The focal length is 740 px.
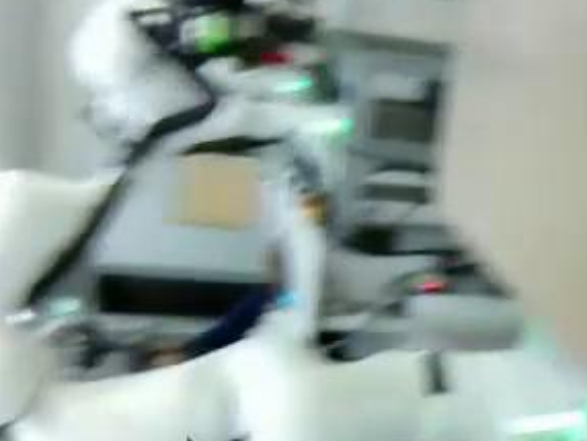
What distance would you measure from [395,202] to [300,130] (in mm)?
361

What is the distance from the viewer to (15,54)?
449.8 centimetres

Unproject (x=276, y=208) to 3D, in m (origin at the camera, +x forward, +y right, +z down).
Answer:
(2.851, -0.068, -0.047)

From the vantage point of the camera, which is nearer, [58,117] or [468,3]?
[468,3]

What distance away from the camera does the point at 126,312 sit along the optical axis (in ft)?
18.431

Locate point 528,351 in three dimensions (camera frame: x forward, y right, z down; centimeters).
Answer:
(88.3, 28.7, 16.2)

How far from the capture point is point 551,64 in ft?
2.130

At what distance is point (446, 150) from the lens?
3.032 feet

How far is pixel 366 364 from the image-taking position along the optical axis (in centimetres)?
80.1

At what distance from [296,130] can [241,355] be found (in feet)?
4.897

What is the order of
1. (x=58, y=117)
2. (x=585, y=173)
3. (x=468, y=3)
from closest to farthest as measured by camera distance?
1. (x=585, y=173)
2. (x=468, y=3)
3. (x=58, y=117)

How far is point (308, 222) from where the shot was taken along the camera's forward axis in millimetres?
2375

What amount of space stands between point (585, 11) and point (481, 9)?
0.250 metres

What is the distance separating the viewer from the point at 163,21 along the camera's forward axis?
755 millimetres

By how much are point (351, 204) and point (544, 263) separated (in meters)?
1.581

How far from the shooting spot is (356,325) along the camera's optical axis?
7.809 feet

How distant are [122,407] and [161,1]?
418mm

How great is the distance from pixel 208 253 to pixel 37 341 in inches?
189.83

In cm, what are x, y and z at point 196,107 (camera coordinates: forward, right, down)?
(83.6, -11.1, -12.6)

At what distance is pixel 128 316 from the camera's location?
5.598 metres

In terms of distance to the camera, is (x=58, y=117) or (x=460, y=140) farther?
(x=58, y=117)

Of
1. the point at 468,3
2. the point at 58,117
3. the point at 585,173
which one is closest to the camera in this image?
the point at 585,173
